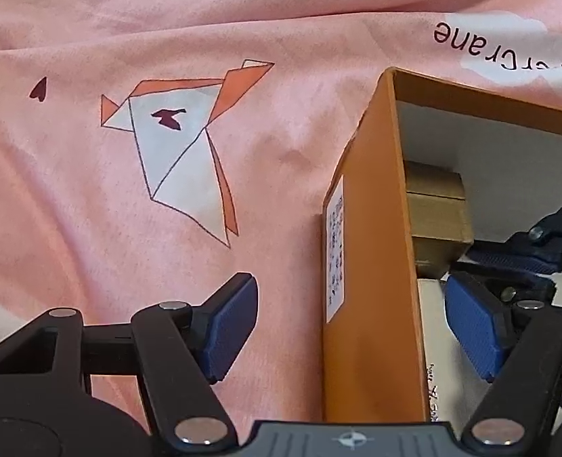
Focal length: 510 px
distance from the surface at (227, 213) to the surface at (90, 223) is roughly 6.9cm
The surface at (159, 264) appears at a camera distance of 23.1cm.
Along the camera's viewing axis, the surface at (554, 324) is 8.6cm out.
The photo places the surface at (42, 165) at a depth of 24.0cm.
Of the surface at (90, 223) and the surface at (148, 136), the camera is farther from the surface at (148, 136).
